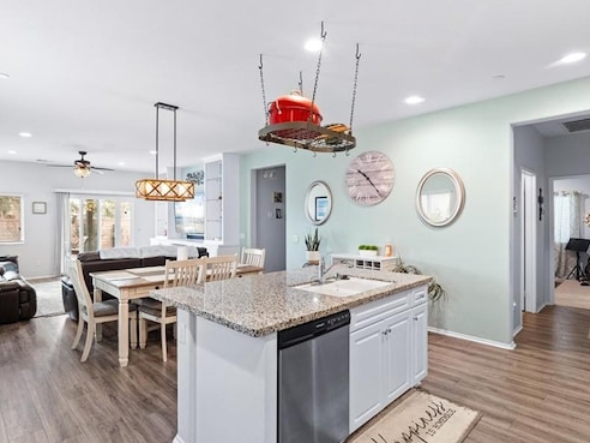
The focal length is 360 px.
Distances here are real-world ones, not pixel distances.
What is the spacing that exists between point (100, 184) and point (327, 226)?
6.44 m

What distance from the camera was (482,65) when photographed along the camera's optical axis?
10.3 feet

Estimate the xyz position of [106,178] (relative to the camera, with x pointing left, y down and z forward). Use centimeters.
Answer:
(488, -112, 886)

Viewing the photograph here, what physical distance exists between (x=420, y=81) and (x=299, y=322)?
268 cm

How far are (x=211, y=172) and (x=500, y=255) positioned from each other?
205 inches

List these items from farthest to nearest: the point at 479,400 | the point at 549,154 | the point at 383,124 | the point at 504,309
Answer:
the point at 549,154 > the point at 383,124 > the point at 504,309 > the point at 479,400

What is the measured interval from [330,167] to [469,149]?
188cm

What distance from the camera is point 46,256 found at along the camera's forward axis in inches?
308

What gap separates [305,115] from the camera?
2.08m

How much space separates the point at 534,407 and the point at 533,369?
0.81 m

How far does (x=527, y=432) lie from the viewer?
7.99 ft

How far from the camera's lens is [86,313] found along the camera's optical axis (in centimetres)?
340

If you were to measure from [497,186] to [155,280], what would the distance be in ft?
12.1

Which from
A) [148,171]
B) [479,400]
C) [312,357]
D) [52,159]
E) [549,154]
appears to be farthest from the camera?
[148,171]

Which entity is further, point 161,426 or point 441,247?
point 441,247

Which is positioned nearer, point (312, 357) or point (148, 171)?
point (312, 357)

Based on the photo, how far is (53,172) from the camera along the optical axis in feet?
26.0

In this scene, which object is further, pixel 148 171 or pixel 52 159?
pixel 148 171

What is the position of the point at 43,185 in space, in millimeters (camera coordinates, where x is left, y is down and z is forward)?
(5804, -834, 7800)

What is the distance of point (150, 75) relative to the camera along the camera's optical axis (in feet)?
10.0

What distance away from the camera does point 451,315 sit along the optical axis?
4338 mm

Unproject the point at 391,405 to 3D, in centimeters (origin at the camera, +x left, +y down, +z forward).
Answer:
(-69, 133, 268)

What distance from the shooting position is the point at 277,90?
3.51m
